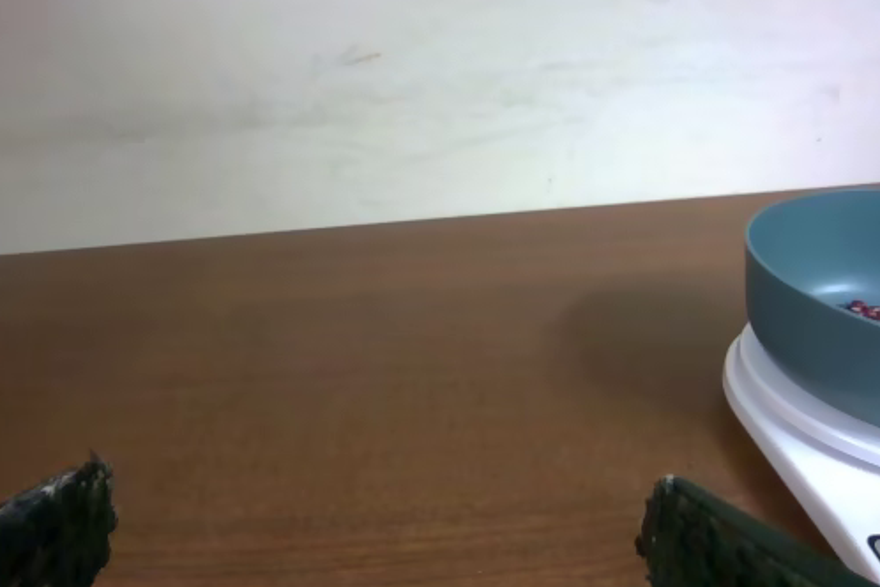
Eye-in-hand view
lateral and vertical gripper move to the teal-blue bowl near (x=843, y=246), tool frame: Right by 10.7in and down by 1.9in
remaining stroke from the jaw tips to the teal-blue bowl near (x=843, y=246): 9.7in
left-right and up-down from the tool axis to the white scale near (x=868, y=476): Right by 8.6in and down by 4.5in
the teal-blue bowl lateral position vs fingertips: Right by 10.7in
